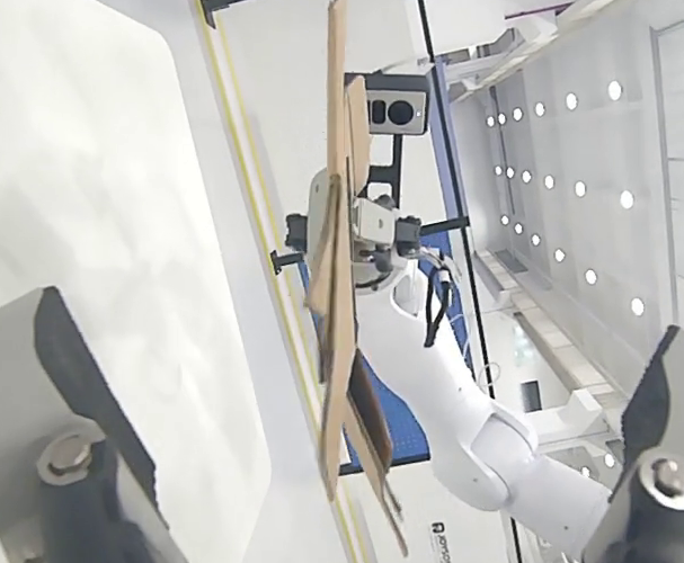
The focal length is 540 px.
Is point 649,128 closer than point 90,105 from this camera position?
No

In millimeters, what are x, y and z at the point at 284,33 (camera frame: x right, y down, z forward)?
(-302, -1312, 2919)

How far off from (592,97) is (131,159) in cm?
661.1

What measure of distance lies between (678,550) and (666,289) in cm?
624.9

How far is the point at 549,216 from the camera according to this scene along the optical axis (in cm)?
723.7

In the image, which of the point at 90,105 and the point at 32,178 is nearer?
the point at 32,178

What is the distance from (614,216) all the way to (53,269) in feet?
21.596

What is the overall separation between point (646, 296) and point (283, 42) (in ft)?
15.881

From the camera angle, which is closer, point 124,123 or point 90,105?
point 90,105

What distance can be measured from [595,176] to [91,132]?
6712 mm

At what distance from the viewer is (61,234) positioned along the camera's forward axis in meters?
0.397

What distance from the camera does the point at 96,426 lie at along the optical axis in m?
0.087

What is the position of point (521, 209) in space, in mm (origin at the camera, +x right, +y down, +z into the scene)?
(2476, -992, 7349)

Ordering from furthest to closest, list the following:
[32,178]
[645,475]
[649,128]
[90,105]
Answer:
1. [649,128]
2. [90,105]
3. [32,178]
4. [645,475]

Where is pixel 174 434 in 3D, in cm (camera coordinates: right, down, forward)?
(-15.7, 14.3, 51.0)

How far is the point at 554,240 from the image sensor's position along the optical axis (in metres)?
7.248

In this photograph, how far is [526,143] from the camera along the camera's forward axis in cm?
712.8

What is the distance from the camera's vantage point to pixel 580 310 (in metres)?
6.962

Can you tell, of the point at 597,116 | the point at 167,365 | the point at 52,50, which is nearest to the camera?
the point at 52,50

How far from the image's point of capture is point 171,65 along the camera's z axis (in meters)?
0.665

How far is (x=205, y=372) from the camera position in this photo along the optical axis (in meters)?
0.605

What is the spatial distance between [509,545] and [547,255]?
4815mm

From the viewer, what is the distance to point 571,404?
5.970 metres
